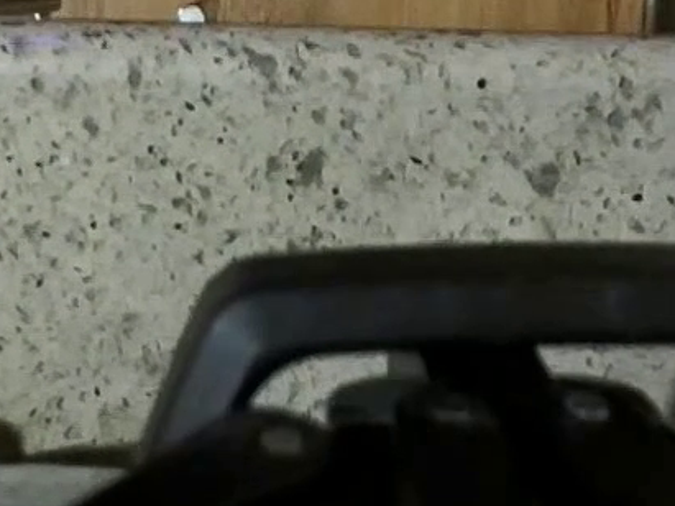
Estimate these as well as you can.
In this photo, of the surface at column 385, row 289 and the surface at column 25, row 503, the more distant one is the surface at column 25, row 503.
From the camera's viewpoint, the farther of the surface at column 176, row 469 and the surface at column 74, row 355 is the surface at column 74, row 355.
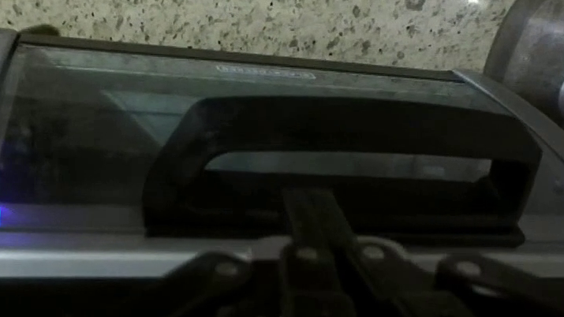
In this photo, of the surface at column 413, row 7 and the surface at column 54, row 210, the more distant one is the surface at column 413, row 7.
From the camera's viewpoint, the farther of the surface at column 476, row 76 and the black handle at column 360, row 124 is the surface at column 476, row 76.
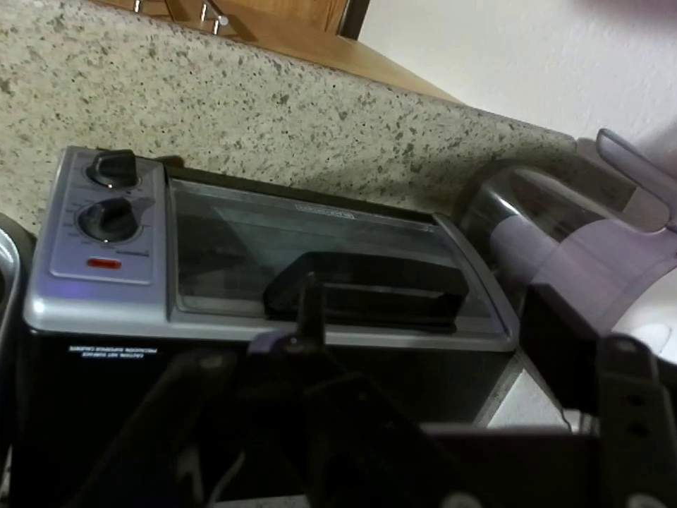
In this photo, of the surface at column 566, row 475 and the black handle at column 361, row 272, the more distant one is the black handle at column 361, row 272.
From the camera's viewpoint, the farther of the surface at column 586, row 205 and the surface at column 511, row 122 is the surface at column 511, row 122.
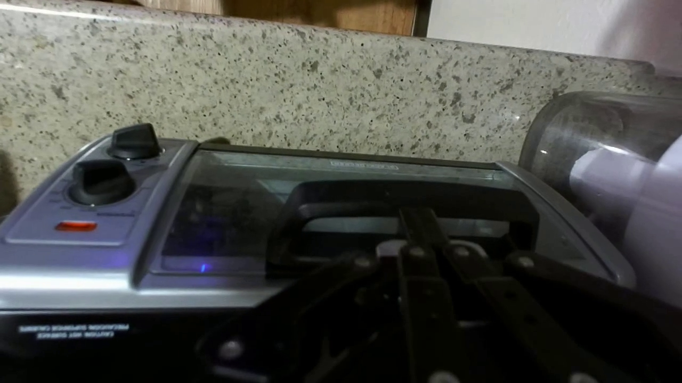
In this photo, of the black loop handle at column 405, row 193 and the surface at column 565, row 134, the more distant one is the surface at column 565, row 134.
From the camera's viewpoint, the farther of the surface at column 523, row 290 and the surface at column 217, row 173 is the surface at column 217, row 173.
